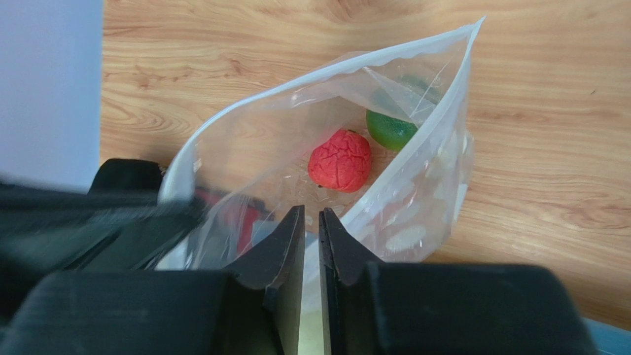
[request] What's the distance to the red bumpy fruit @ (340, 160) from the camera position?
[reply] 12.4in.
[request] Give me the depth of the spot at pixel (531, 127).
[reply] 11.6in.
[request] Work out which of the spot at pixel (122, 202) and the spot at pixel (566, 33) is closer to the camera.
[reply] The spot at pixel (122, 202).
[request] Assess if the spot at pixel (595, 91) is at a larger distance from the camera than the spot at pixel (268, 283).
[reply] Yes.
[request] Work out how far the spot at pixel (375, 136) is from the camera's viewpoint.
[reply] 12.6in.
